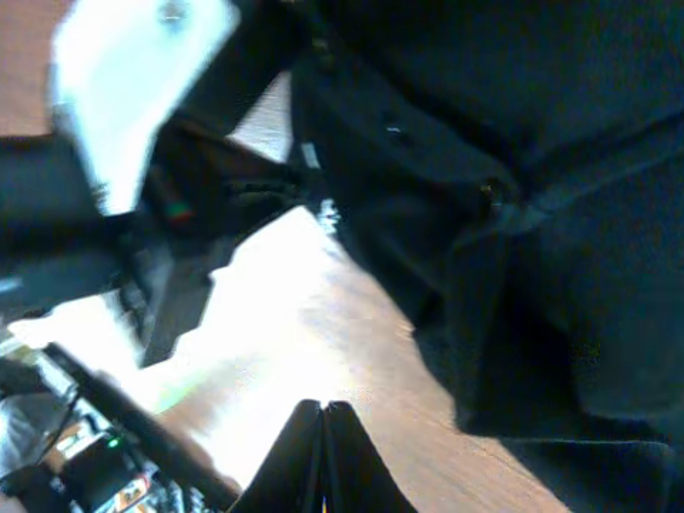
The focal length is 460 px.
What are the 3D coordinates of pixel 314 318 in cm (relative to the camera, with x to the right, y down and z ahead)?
(-1.7, 3.8, 28.2)

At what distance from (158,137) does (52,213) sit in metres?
0.043

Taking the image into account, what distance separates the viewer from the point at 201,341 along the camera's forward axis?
37.1 centimetres

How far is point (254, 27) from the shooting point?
12.8 cm

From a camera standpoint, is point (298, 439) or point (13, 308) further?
point (13, 308)

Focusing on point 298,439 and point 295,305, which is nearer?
point 298,439

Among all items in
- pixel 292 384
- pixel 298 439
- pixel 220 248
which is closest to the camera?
pixel 298 439

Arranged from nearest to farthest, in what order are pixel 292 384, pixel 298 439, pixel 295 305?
pixel 298 439, pixel 295 305, pixel 292 384

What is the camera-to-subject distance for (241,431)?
0.392 metres

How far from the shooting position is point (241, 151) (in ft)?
0.608

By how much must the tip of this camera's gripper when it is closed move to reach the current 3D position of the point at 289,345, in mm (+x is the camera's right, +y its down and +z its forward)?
(-30, 25, 212)

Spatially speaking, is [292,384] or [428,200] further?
[292,384]

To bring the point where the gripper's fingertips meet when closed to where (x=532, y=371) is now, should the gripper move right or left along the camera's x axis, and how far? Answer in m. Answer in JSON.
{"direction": "right", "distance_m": 0.058}

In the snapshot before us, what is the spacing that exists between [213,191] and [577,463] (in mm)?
156

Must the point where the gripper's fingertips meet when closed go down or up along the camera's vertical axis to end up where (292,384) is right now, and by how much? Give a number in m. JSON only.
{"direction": "down", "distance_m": 0.055}

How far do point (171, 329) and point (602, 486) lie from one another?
15.6cm

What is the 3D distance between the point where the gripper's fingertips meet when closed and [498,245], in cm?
8.1

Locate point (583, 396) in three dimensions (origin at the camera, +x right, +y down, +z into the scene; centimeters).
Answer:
(6.6, 3.9, 13.0)

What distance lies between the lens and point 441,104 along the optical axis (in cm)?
14.4

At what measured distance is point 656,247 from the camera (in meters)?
0.120

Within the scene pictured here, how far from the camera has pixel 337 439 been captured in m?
0.074

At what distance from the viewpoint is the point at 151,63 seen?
11.3 centimetres

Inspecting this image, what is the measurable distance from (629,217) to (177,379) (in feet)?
1.308

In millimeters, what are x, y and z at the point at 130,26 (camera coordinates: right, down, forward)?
(-54, -59, 115)

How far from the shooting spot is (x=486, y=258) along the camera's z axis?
145mm

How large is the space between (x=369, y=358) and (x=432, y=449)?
6.4 centimetres

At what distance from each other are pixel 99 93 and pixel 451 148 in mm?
106
